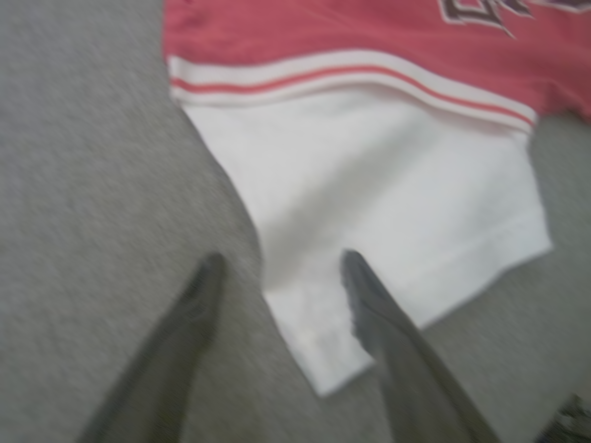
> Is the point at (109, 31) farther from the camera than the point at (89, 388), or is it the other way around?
The point at (109, 31).
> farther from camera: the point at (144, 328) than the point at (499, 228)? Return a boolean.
False
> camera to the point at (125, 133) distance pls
10.0 centimeters.
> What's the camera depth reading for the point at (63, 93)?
10.1 centimeters.
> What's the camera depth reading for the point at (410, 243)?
11.5 centimeters.
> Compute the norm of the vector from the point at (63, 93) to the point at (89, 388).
9.7 centimeters.
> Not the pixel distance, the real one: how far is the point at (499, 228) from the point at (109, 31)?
17.5 centimeters.
